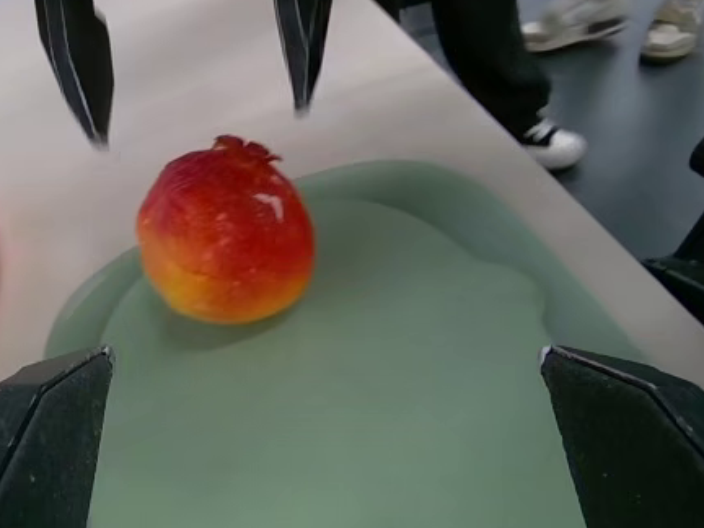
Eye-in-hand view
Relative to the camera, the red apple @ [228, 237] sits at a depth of 0.22 m.
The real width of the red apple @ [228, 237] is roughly 0.06 m.
